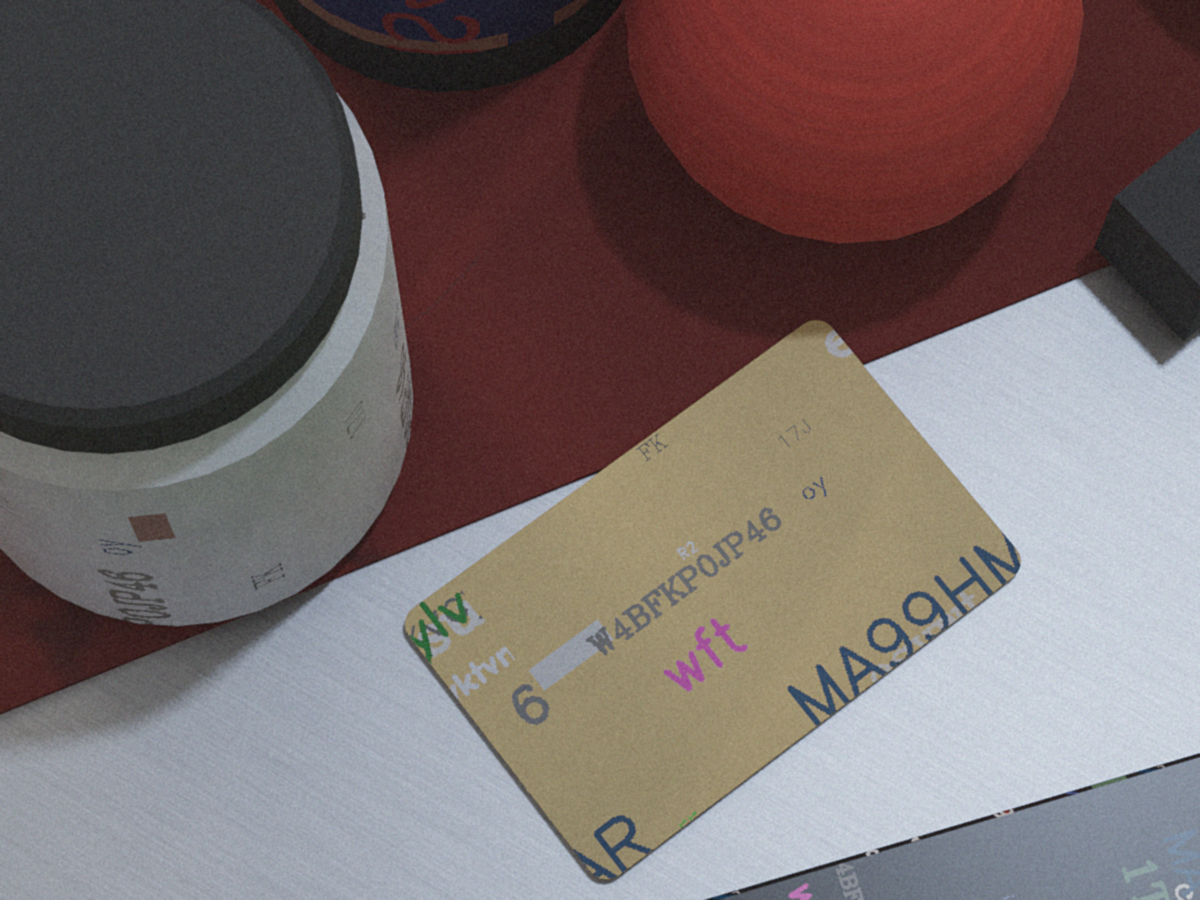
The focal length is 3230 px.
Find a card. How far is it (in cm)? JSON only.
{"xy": [711, 597], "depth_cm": 51.4}
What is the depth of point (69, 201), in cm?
43.1
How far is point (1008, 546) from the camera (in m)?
0.517
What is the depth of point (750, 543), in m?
0.517
